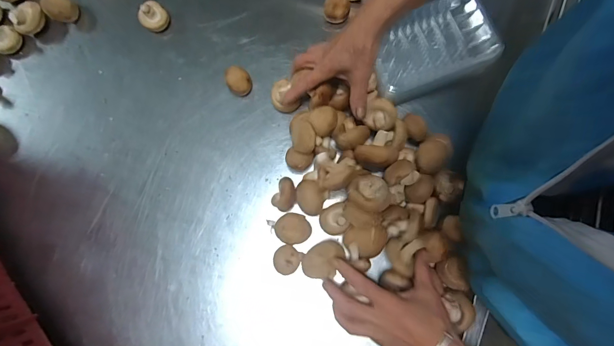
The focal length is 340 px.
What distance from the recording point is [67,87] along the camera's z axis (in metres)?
0.531

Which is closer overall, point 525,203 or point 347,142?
point 525,203

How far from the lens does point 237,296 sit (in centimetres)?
48.0

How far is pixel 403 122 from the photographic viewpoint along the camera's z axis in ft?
1.563

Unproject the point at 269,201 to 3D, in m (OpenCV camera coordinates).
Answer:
(-0.055, 0.041, 0.503)

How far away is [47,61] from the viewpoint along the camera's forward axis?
1.780ft

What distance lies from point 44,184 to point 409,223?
1.758ft

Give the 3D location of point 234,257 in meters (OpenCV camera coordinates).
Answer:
(-0.103, 0.121, 0.490)

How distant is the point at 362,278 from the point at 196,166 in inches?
11.29

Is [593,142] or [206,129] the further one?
[206,129]

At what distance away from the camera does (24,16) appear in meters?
0.524

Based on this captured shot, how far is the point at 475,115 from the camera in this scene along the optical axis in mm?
558

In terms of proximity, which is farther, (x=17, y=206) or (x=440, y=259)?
(x=17, y=206)

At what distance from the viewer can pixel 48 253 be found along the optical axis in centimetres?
50.0

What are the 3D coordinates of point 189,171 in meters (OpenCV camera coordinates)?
(-0.174, -0.002, 0.509)

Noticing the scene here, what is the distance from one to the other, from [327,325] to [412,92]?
0.352m

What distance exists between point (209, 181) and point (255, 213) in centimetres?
8.4

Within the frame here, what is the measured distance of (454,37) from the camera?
498 millimetres

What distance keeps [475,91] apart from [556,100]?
32.8 centimetres

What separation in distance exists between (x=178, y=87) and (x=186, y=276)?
286 mm

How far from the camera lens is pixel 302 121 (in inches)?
17.94

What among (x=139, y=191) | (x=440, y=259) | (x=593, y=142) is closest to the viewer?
(x=593, y=142)

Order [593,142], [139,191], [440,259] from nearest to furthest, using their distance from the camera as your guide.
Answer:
[593,142]
[440,259]
[139,191]
